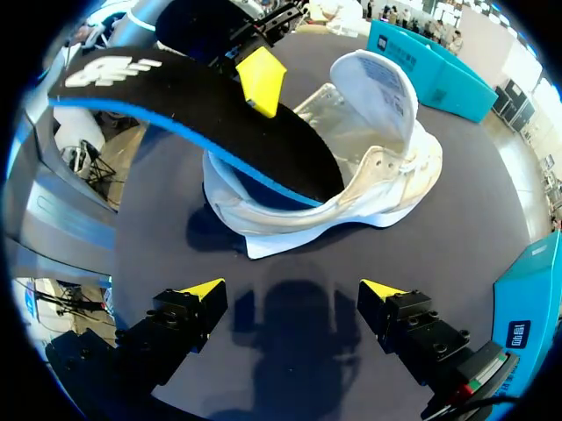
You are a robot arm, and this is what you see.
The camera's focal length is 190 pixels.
Question: how about the spot at [197, 181], is it farther than 480 mm from the camera
Answer yes or no.
Answer: No.

Question: Need the farther of the spot at [213, 233] and the spot at [251, 123] from the camera.
Answer: The spot at [213, 233].

Question: Are the camera and the spot at [283, 331] separated by more than 300 mm? Answer yes or no.
Answer: No.

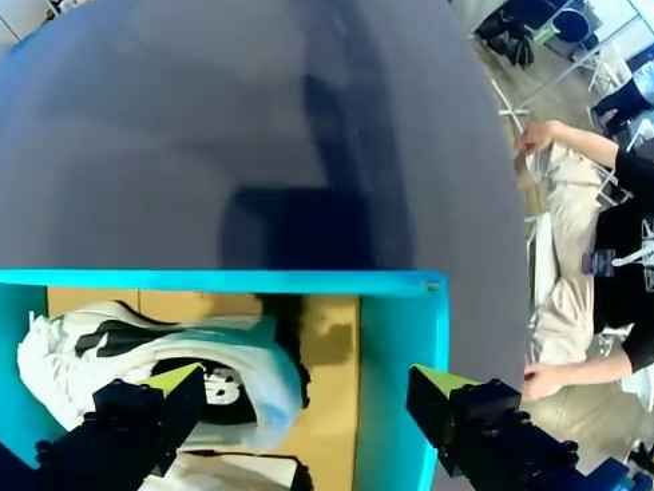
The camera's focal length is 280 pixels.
Question: how about the spot at [470, 335], is it farther than 200 mm from the camera
Answer yes or no.
Answer: Yes.

Question: Need the farther of the spot at [300, 381] and the spot at [456, 60] from the camera.
Answer: The spot at [456, 60].

Question: Are the camera and the spot at [353, 317] separated by more than 400 mm? Answer yes or no.
Answer: No.

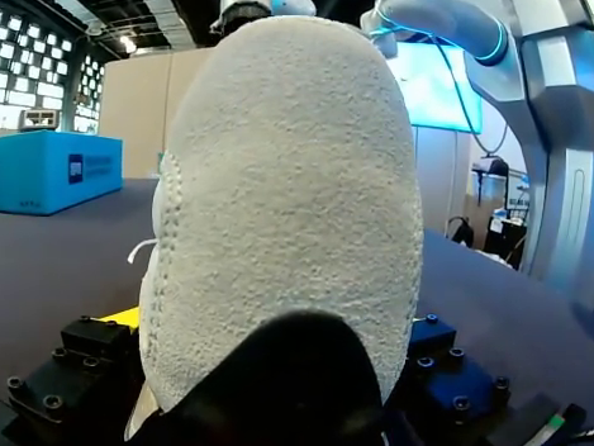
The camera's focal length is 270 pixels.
Question: how about the spot at [81, 23], is it farther than 2000 mm from the camera
Answer yes or no.
Answer: Yes.

Question: Need the farther of the spot at [172, 313] and the spot at [69, 279] from the camera.
Answer: The spot at [69, 279].

Question: Are the camera and the spot at [189, 347] separated by more than 100 mm? Answer yes or no.
Answer: No.

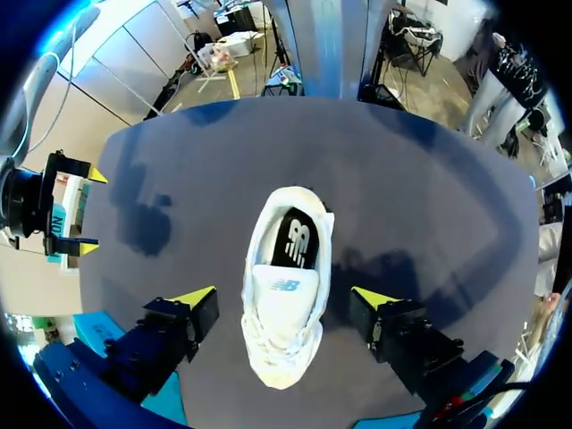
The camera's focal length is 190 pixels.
Question: how about the spot at [298, 151], is it farther than 100 mm from the camera
Answer yes or no.
Answer: Yes.

Question: Need the farther of the spot at [391, 309] and the spot at [384, 157] from the camera.
Answer: The spot at [384, 157].

Question: Are the camera and the spot at [292, 72] separated by more than 500 mm? Answer yes or no.
Answer: Yes.

